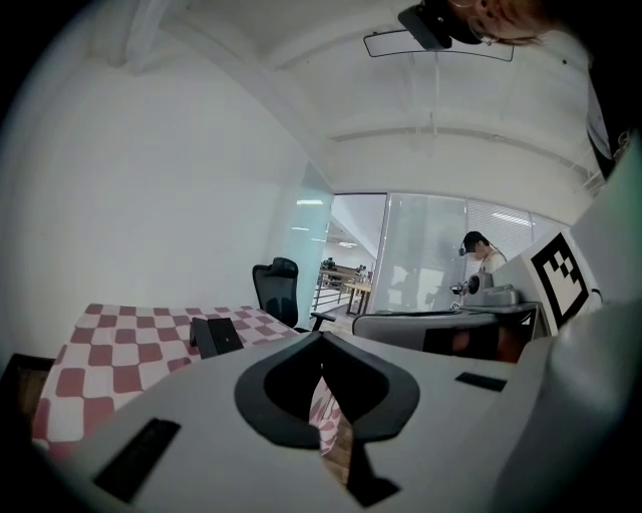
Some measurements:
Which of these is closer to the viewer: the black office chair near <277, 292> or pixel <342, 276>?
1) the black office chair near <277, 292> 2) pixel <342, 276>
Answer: 1
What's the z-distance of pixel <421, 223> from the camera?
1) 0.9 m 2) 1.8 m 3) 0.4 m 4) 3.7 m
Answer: 2
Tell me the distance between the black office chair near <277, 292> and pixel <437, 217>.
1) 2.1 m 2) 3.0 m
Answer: 1
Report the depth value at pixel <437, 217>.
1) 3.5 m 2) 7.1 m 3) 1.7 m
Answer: 3
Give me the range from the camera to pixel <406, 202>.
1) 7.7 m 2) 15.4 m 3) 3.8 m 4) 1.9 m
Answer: 4
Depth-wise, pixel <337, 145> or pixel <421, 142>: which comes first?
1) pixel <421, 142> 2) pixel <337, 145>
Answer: 1
